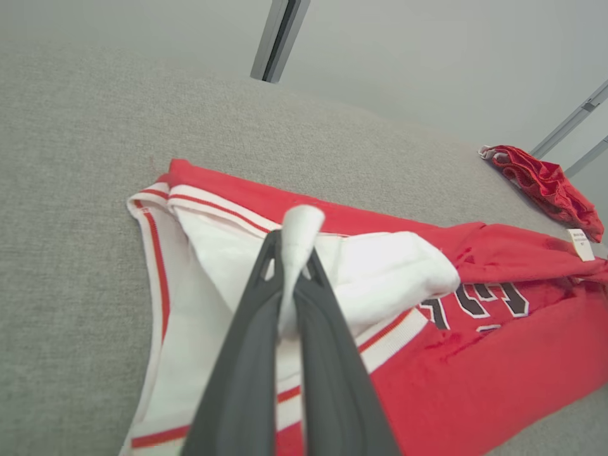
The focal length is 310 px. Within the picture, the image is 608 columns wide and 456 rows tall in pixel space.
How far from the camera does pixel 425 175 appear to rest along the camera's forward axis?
0.35 metres

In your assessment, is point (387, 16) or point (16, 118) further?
point (387, 16)

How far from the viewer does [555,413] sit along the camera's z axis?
20.8 centimetres

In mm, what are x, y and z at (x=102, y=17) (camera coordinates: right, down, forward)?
(-350, -367, 504)

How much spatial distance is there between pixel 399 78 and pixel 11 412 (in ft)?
2.86

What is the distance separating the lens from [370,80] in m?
0.76

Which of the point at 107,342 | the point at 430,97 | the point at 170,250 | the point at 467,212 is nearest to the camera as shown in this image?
the point at 107,342

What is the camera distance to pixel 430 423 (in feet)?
0.52

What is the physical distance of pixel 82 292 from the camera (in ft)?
0.46

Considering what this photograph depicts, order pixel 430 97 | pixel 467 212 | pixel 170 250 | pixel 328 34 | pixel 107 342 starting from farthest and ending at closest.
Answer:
pixel 430 97, pixel 328 34, pixel 467 212, pixel 170 250, pixel 107 342

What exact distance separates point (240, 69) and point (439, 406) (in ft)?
2.22

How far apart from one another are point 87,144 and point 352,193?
200 millimetres

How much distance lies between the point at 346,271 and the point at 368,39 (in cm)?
70.8

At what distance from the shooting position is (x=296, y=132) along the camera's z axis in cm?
30.9

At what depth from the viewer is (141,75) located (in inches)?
11.05

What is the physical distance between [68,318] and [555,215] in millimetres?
553

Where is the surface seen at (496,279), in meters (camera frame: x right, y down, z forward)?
(0.148, 0.039, 0.241)

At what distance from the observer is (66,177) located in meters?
0.17

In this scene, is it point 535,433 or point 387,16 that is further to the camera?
point 387,16

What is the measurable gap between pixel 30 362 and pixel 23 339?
1.0cm

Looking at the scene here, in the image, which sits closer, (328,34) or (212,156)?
(212,156)

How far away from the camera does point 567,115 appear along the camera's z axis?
1026mm

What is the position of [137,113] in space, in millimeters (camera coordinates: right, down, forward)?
(-130, -90, 235)
